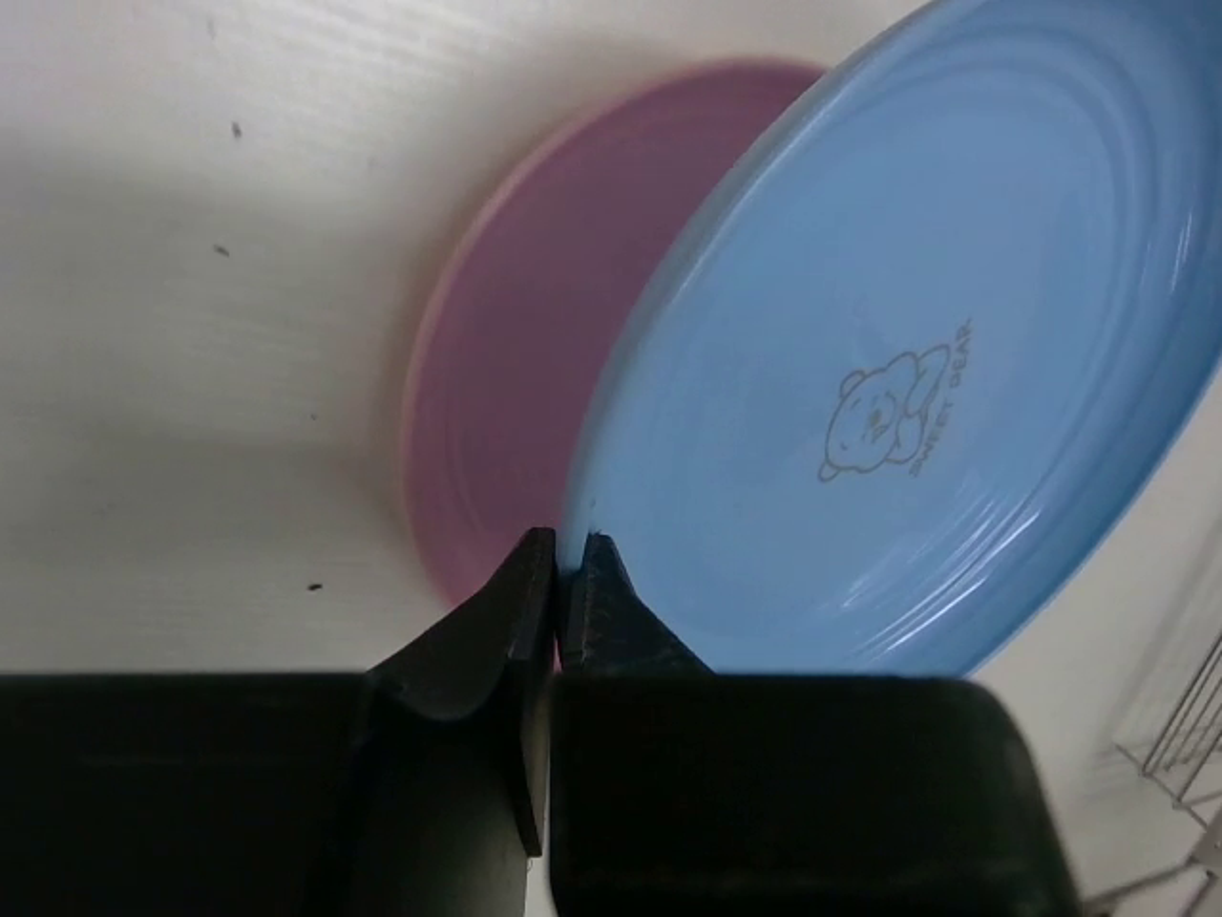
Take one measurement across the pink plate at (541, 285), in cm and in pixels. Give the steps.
True size ≈ 15.5 cm
Opposite edges: (417, 541), (692, 69)
Apparent size = √((692 - 417)² + (541 - 69)²) = 546 px
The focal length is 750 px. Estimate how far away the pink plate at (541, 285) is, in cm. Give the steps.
Depth = focal length · true size / apparent size = 750 · 15.5 / 546 = 21.3 cm
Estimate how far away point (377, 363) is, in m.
0.20
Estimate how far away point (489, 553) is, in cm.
23.4
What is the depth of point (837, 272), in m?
0.14
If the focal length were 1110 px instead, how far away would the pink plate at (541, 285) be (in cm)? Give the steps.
Depth = focal length · true size / apparent size = 1110 · 15.5 / 546 = 31.5 cm
